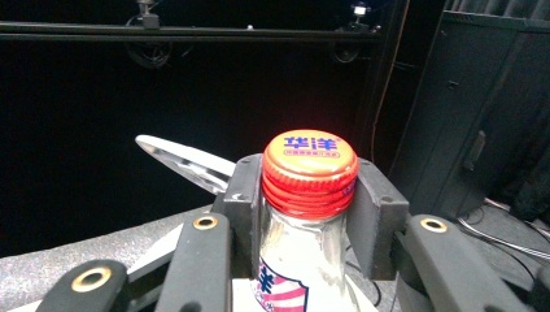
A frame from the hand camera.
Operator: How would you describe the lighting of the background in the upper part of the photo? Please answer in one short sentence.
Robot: The upper background is very dark, with large areas that are nearly black.
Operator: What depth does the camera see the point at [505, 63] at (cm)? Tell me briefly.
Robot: Somewhere near 107.5 cm.
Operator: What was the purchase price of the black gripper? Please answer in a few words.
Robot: The photo cannot show this.
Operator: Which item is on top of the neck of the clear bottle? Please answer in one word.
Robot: Cap
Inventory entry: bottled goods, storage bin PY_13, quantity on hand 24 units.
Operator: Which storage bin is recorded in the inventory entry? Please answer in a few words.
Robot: Storage bin PY_13
